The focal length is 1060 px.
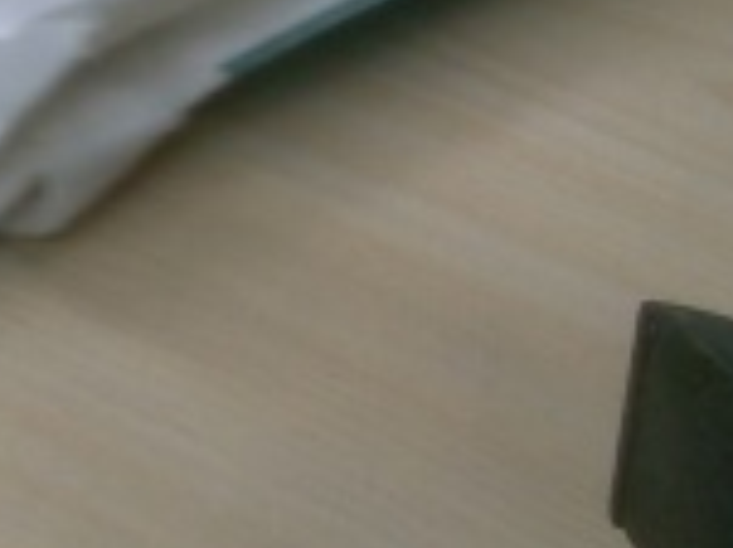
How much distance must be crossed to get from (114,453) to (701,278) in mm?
100

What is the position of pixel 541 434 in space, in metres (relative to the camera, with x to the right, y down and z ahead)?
(0.025, 0.024, 0.165)

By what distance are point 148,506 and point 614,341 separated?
0.078m

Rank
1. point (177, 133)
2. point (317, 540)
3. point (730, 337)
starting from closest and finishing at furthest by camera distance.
point (730, 337)
point (317, 540)
point (177, 133)

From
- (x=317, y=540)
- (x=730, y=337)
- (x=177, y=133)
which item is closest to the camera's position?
(x=730, y=337)

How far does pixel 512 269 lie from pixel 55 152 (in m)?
0.080

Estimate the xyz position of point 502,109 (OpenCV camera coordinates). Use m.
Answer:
(0.024, -0.030, 0.202)

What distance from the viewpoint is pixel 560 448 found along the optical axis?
0.537 ft

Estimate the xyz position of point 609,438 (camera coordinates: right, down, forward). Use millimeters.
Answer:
(35, 25, 166)

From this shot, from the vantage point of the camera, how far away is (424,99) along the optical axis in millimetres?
201

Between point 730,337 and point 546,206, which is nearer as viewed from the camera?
point 730,337

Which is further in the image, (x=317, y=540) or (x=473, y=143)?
(x=473, y=143)

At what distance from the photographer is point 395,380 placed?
0.545 ft

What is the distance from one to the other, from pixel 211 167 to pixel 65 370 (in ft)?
0.155

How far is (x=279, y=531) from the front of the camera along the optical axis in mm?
150

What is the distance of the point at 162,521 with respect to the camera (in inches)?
5.81

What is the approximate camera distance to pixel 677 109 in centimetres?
20.7

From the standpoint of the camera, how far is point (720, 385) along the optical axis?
8.8cm

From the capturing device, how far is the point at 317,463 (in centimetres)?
15.7

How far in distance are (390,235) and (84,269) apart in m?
0.052

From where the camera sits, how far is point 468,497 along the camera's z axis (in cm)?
15.7

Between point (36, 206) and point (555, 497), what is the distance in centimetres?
9.6
